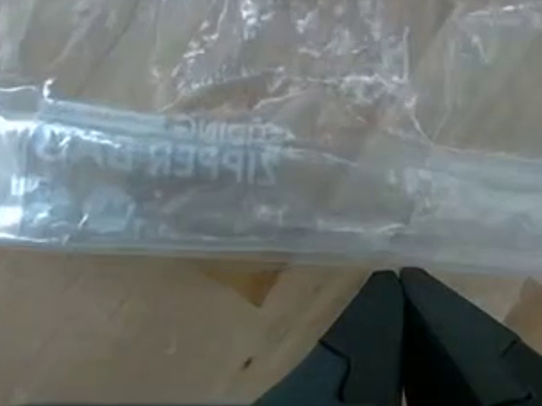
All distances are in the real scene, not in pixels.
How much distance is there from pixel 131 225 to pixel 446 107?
0.06 meters

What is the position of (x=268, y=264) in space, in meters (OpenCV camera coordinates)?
(0.000, 0.011, 0.105)

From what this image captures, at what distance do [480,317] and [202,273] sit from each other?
48 millimetres

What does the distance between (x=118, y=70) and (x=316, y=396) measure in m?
0.07

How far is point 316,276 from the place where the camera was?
0.348ft

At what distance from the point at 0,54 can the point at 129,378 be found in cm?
5.7

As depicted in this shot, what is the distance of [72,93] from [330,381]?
0.218 ft

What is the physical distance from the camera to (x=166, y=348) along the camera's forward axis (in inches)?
4.04

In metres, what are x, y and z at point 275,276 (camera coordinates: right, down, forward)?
(0.001, 0.013, 0.105)

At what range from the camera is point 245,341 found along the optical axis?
0.10 metres

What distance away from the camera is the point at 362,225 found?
107 millimetres

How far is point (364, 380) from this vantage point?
0.06 metres

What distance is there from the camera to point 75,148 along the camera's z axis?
0.330 ft

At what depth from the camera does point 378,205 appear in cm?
10.8

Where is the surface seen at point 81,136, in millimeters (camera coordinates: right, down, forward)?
(-31, -11, 101)

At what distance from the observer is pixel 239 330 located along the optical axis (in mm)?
104

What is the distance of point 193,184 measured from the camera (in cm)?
10.3
